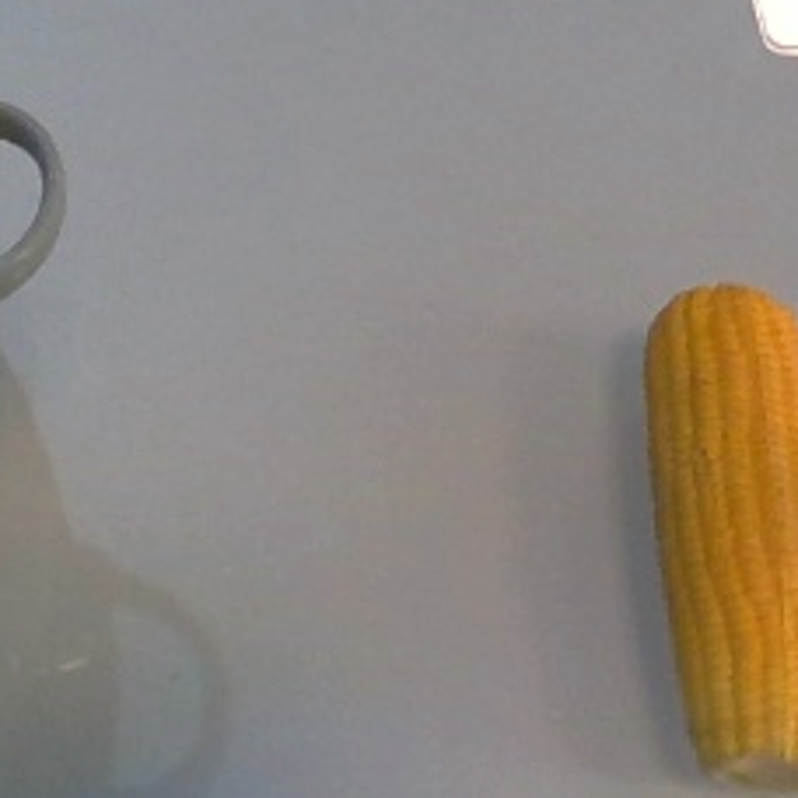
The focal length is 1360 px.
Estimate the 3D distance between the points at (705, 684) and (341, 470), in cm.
13.4
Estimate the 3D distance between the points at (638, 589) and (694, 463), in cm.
4.3
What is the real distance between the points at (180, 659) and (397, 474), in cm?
10.7
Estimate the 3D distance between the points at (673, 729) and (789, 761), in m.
0.031
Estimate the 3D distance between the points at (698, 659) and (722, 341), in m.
0.102
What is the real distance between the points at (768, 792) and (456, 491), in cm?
13.3
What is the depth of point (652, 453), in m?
0.430
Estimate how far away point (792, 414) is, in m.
0.420
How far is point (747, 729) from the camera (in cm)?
36.9
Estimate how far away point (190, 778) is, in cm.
40.6
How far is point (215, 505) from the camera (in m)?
0.458
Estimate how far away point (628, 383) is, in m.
0.454
